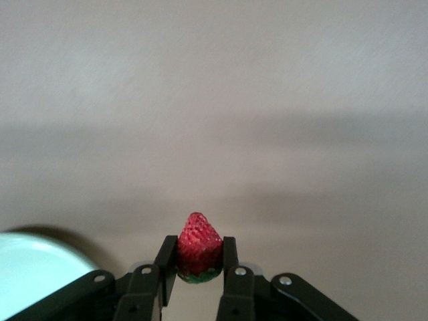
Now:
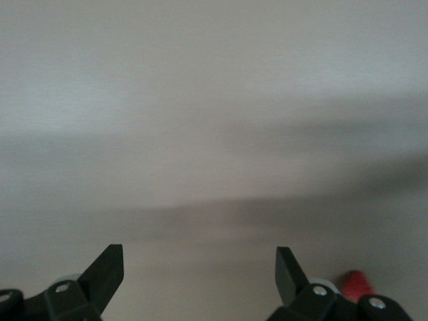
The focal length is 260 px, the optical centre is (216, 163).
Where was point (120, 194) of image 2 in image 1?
[215, 118]
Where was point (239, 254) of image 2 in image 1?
[336, 187]
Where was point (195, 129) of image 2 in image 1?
[302, 45]
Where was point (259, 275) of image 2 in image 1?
[355, 211]
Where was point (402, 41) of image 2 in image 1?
out of view
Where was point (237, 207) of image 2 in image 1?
[339, 135]
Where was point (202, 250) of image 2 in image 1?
[297, 182]
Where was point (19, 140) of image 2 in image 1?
[111, 55]
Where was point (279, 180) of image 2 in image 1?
[388, 106]
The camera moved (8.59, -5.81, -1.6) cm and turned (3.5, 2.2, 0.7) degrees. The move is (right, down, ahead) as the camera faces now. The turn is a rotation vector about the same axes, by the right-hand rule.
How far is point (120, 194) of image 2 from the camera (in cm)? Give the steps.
Match in image 1: (215, 118)
Lens distortion: small
Corrected for the turn = (215, 118) rotated by (-3.5, -2.2, -0.7) degrees = (205, 134)
Disparity in x = 205 - 120 = 85 px
Pixels from centre = 205 - 216 = -11 px
Depth = (focal length · move right - pixels from centre · move ahead) / disparity = (260 · 8.59 - (-11) · (-1.6)) / 85 = (2233.4 - 17.6) / 85 = 2215.8 / 85 = 26.1 cm
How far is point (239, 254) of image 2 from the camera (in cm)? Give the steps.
Match in image 1: (336, 187)
Lens distortion: small
Corrected for the turn = (336, 187) rotated by (-3.5, -2.2, -0.7) degrees = (325, 201)
Disparity in x = 325 - 239 = 86 px
Pixels from centre = 325 - 216 = 109 px
Depth = (focal length · move right - pixels from centre · move ahead) / disparity = (260 · 8.59 - 109 · (-1.6)) / 86 = (2233.4 - (-174.4)) / 86 = 2407.8 / 86 = 28.0 cm
